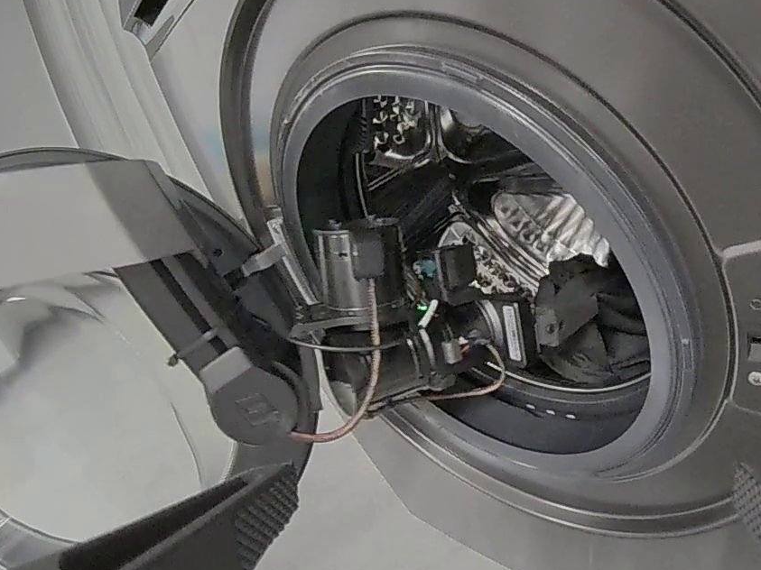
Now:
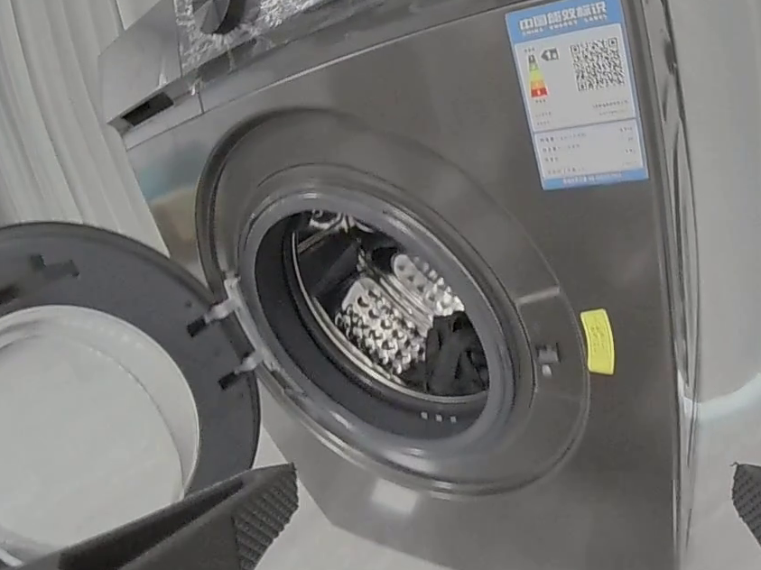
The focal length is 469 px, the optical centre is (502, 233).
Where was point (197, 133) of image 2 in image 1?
[212, 5]
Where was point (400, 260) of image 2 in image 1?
[505, 199]
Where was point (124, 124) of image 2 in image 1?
[141, 29]
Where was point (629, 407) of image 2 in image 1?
out of view
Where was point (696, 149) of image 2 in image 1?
out of view
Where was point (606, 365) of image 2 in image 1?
out of view
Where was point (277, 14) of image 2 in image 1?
out of view
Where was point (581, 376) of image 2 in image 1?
out of view
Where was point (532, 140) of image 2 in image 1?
out of view
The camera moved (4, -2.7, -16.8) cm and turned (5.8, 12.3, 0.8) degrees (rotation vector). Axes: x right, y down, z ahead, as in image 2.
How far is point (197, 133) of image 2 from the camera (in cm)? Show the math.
Same point in image 1: (212, 5)
Lens distortion: too large to triangulate
Depth ~ 40.7 cm
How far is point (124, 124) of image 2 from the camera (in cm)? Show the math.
Same point in image 1: (141, 29)
Lens distortion: too large to triangulate
Depth ~ 45.7 cm
